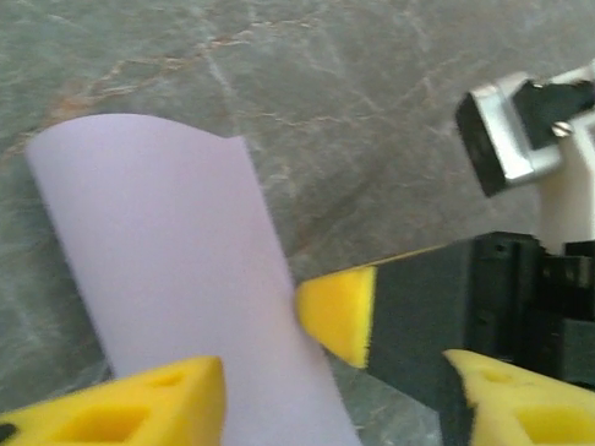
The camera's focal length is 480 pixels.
> is point (32, 162) closer than 6.5 cm to the camera
(yes/no)
No.
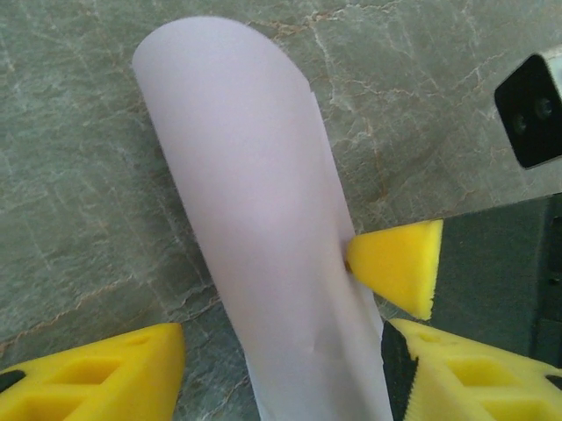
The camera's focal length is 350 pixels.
> is point (153, 80) closer than 20 cm to the camera
(yes/no)
Yes.
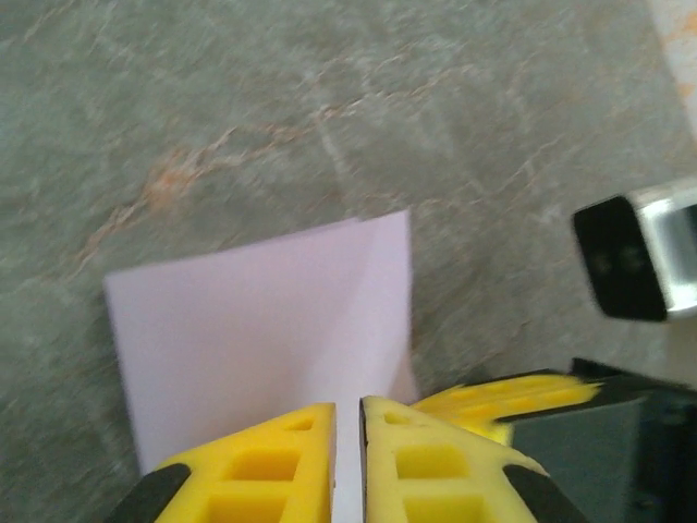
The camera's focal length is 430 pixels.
> is point (390, 173) closer than 24 cm to the camera
(yes/no)
Yes.
